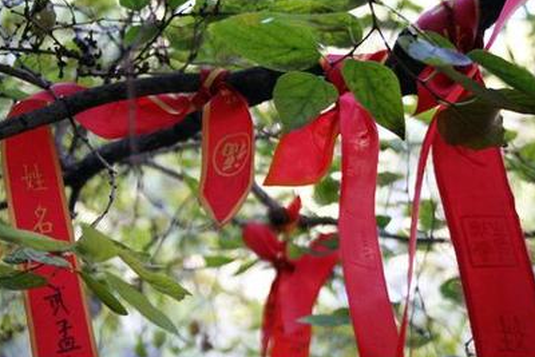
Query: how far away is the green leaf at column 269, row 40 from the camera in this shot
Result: 48.6 in
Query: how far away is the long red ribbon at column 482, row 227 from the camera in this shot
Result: 56.9 in
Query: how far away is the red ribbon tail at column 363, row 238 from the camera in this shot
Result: 57.5 in
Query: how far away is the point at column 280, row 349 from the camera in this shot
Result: 79.2 in
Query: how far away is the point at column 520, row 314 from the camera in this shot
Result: 55.2 in
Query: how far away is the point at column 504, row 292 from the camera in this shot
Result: 55.8 in
